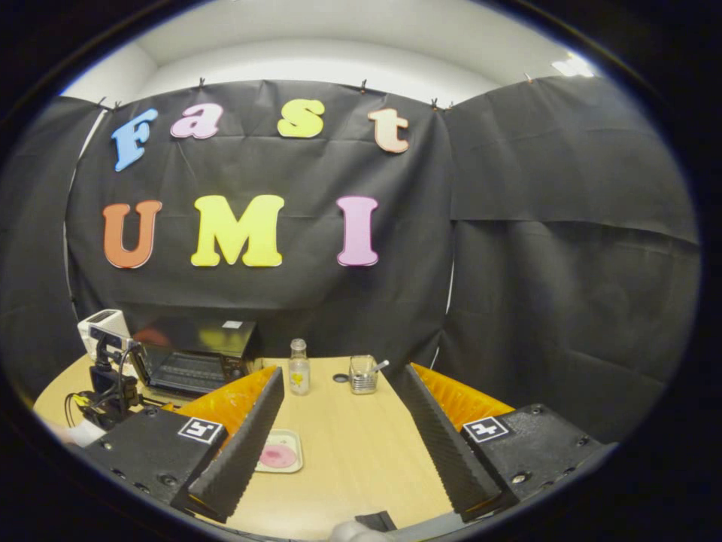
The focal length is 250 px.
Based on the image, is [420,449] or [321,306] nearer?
[420,449]

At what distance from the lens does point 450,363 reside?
995mm

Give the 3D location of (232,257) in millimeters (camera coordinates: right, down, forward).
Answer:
(-470, -58, 789)

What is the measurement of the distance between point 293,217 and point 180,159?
1.911 feet

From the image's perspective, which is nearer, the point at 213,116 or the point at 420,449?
the point at 420,449

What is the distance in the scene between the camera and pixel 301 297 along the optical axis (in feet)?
2.822

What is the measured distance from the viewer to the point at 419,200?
1010mm

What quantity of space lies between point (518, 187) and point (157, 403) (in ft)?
4.464

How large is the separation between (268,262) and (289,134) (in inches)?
24.30

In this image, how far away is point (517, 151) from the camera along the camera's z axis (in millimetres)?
651

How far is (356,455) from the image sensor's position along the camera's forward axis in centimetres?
35.3

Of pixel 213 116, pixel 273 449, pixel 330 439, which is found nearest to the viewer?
pixel 273 449

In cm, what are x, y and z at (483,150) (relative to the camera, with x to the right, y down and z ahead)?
(55.1, -59.3, 81.9)

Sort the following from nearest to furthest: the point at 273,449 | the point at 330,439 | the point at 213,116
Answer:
the point at 273,449 < the point at 330,439 < the point at 213,116

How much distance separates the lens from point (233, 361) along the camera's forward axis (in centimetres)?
42.9

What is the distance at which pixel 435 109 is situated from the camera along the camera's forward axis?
1034 millimetres

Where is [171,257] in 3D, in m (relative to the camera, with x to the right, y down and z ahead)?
(-0.702, -0.063, 0.681)

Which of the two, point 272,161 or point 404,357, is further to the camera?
point 404,357

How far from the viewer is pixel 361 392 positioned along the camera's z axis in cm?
59.1

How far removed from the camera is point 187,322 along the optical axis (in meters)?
0.561

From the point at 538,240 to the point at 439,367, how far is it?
81.7 cm

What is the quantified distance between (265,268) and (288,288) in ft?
0.403

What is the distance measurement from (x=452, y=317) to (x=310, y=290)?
657mm
